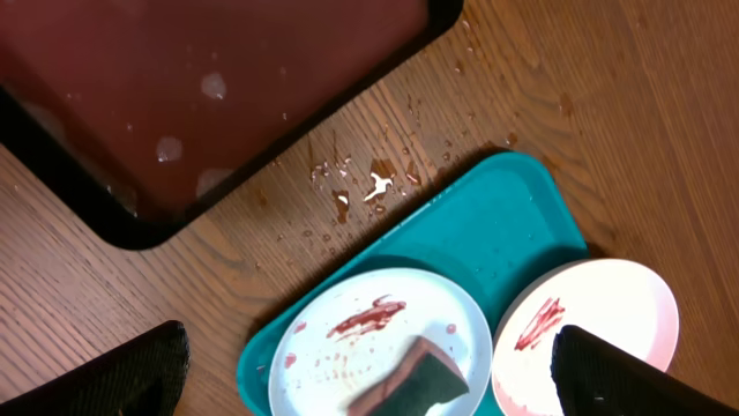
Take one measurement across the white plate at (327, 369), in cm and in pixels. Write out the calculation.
Physical span ~ 17.5 cm
Edges: (281, 342), (491, 342)
Apparent span = 491 - 281 = 210 px
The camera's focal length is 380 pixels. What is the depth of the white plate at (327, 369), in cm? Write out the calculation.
Depth = focal length * physical span / apparent span = 380 * 17.5 / 210 = 31.7 cm
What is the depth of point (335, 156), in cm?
27.9
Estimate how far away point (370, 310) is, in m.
0.31
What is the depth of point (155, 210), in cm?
25.3
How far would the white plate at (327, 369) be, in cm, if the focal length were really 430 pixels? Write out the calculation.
Depth = focal length * physical span / apparent span = 430 * 17.5 / 210 = 35.8 cm
